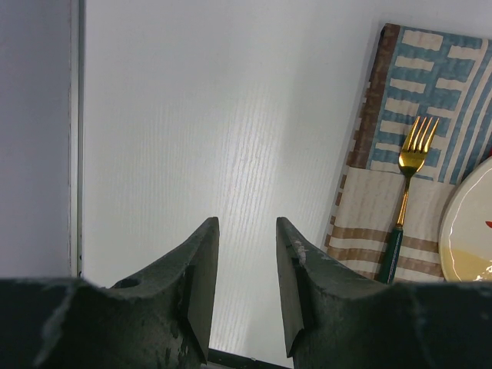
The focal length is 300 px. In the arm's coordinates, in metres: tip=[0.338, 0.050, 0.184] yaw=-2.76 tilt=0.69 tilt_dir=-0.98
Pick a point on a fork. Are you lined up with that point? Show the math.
Fork: at (416, 146)
Where the gripper would land if lowered vertically: (274, 169)
Offset right in the picture ≈ 0.135 m
Offset up in the picture ≈ 0.025 m
Picture right, in the arm's axes = (cos(yaw), sin(yaw)) = (cos(-2.76), sin(-2.76)) = (-0.928, -0.372)
Picture up, in the arm's axes = (-sin(yaw), cos(yaw)) = (0.372, -0.928)
Move = offset right × picture right + offset up × picture up = 0.135 × (-0.928, -0.372) + 0.025 × (0.372, -0.928) = (-0.116, -0.073) m
Goal = tip + move = (0.338, 0.050) + (-0.116, -0.073) = (0.222, -0.023) m
Distance to move = √((-0.116)² + (-0.073)²) = 0.137 m
Lined up (within 0.02 m)? 0.137 ≥ 0.02, so no
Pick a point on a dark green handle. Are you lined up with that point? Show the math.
Dark green handle: at (388, 267)
Where the gripper would land if lowered vertically: (274, 169)
Offset right in the picture ≈ 0.120 m
Offset up in the picture ≈ -0.100 m
Picture right, in the arm's axes = (cos(yaw), sin(yaw)) = (cos(-2.76), sin(-2.76)) = (-0.928, -0.372)
Picture up, in the arm's axes = (-sin(yaw), cos(yaw)) = (0.372, -0.928)
Move = offset right × picture right + offset up × picture up = 0.120 × (-0.928, -0.372) + (-0.100) × (0.372, -0.928) = (-0.149, 0.048) m
Goal = tip + move = (0.338, 0.050) + (-0.149, 0.048) = (0.189, 0.098) m
Distance to move = √((-0.149)² + 0.048²) = 0.157 m
Lined up (within 0.02 m)? 0.157 ≥ 0.02, so no
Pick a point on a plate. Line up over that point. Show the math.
Plate: at (465, 238)
Where the gripper would land if lowered vertically: (274, 169)
Offset right in the picture ≈ 0.190 m
Offset up in the picture ≈ -0.064 m
Picture right, in the arm's axes = (cos(yaw), sin(yaw)) = (cos(-2.76), sin(-2.76)) = (-0.928, -0.372)
Picture up, in the arm's axes = (-sin(yaw), cos(yaw)) = (0.372, -0.928)
Move = offset right × picture right + offset up × picture up = 0.190 × (-0.928, -0.372) + (-0.064) × (0.372, -0.928) = (-0.200, -0.011) m
Goal = tip + move = (0.338, 0.050) + (-0.200, -0.011) = (0.138, 0.039) m
Distance to move = √((-0.200)² + (-0.011)²) = 0.200 m
Lined up already (within 0.02 m)? 0.200 ≥ 0.02, so no
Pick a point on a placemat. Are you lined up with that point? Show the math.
Placemat: at (433, 73)
Where the gripper would land if lowered vertically: (274, 169)
Offset right in the picture ≈ 0.141 m
Offset up in the picture ≈ 0.090 m
Picture right, in the arm's axes = (cos(yaw), sin(yaw)) = (cos(-2.76), sin(-2.76)) = (-0.928, -0.372)
Picture up, in the arm's axes = (-sin(yaw), cos(yaw)) = (0.372, -0.928)
Move = offset right × picture right + offset up × picture up = 0.141 × (-0.928, -0.372) + 0.090 × (0.372, -0.928) = (-0.097, -0.136) m
Goal = tip + move = (0.338, 0.050) + (-0.097, -0.136) = (0.241, -0.086) m
Distance to move = √((-0.097)² + (-0.136)²) = 0.167 m
Lined up (within 0.02 m)? 0.167 ≥ 0.02, so no
